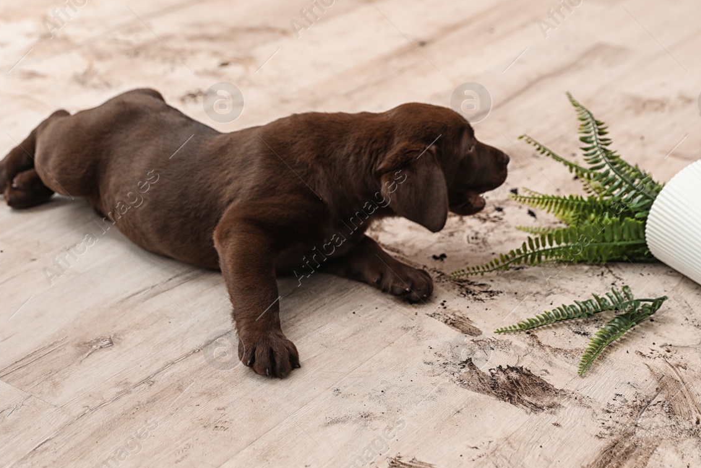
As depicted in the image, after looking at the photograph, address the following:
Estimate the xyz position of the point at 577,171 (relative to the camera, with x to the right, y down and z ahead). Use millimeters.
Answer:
(827, -226, 3315)

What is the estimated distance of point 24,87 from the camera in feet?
14.4

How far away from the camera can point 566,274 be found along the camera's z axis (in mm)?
3056

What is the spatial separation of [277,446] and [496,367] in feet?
2.24

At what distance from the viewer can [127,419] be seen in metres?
2.41

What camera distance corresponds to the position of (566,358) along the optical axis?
263 cm

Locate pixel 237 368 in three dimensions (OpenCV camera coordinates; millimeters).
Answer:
(-324, 385, 2610)

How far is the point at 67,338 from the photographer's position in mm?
2738

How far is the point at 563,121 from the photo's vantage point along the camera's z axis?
13.4 feet

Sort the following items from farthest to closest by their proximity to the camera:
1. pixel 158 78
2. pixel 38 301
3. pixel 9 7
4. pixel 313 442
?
pixel 9 7, pixel 158 78, pixel 38 301, pixel 313 442

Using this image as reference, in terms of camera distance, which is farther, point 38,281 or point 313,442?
point 38,281

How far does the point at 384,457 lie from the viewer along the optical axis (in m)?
2.28

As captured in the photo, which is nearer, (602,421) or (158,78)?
(602,421)

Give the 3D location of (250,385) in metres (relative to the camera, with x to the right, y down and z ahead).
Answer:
(-0.28, 0.42, 2.54)

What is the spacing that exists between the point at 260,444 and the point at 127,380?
1.57 feet

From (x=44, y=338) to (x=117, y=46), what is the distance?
2.52 metres

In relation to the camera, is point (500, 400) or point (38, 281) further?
point (38, 281)

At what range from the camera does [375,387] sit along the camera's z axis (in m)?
2.53

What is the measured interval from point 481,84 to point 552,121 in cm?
49

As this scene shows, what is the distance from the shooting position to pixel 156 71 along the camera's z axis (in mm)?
4561

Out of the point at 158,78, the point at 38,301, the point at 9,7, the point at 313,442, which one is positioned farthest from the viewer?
the point at 9,7

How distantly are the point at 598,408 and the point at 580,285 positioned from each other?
24.5 inches

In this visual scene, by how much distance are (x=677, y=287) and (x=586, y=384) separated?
0.62 m
